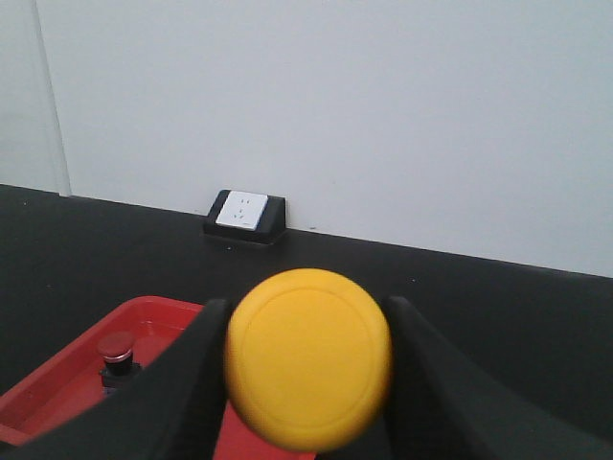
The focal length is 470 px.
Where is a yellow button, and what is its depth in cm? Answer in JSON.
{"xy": [309, 344], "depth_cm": 9.7}
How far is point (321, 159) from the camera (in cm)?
91.8
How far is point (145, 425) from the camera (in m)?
0.07
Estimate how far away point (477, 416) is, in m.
0.07
